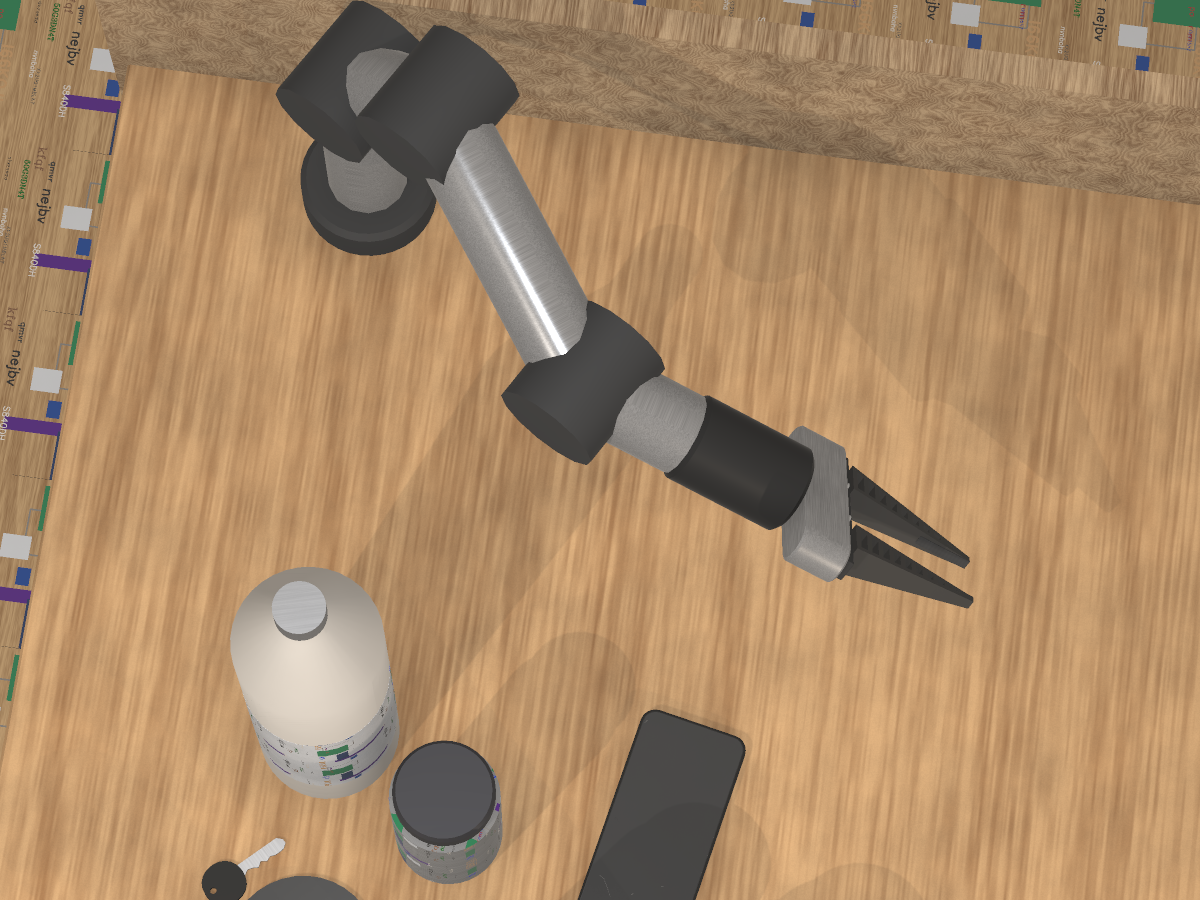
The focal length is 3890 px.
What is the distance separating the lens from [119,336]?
2.51 metres

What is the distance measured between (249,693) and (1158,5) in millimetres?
1539

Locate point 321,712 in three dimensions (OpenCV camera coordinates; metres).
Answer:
(-0.158, 0.149, 2.204)

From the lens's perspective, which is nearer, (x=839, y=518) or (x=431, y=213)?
(x=839, y=518)

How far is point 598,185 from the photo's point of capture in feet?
8.35

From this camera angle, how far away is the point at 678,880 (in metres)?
2.41

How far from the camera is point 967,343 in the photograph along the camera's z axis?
99.15 inches

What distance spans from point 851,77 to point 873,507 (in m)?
0.27

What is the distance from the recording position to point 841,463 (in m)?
2.37

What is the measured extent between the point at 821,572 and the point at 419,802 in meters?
0.27

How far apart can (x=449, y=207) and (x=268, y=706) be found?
1.026 ft

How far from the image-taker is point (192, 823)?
2422 millimetres

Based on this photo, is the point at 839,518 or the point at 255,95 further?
the point at 255,95

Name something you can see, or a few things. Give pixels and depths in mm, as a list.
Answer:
- key [234,874]: 2410 mm

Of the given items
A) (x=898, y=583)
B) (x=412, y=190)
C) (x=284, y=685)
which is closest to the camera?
(x=284, y=685)

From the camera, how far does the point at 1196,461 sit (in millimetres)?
2498

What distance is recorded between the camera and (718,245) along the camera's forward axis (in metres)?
2.54

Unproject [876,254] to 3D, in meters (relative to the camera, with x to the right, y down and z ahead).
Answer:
(0.180, -0.127, 2.535)
